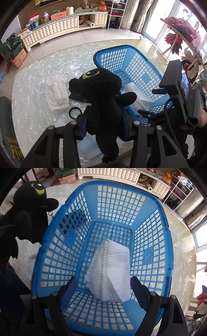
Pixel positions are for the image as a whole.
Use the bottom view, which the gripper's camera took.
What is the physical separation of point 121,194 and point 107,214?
0.075 metres

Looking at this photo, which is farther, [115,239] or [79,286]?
[115,239]

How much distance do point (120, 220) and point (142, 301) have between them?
0.693 ft

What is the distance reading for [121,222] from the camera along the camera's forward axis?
0.216 meters

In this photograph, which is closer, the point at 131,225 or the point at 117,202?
the point at 117,202

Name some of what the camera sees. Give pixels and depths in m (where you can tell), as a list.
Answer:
- white quilted cloth [111, 270]
- blue basket [148, 232]: 0.150 m

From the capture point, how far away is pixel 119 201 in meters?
0.160

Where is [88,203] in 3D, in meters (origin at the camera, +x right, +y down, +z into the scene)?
(-0.039, -0.126, 0.157)

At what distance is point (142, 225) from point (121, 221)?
0.065 metres

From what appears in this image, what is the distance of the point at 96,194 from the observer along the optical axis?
0.480 ft

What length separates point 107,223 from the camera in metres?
0.215

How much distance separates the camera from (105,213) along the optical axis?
0.668ft

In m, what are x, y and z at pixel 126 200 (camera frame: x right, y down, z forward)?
(0.052, -0.134, 0.150)

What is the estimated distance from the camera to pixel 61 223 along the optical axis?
0.314 feet

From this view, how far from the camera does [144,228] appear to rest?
0.172 metres

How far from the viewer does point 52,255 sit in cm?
9.5

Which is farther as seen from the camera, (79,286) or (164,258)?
(79,286)

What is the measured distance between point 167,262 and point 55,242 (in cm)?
16.1
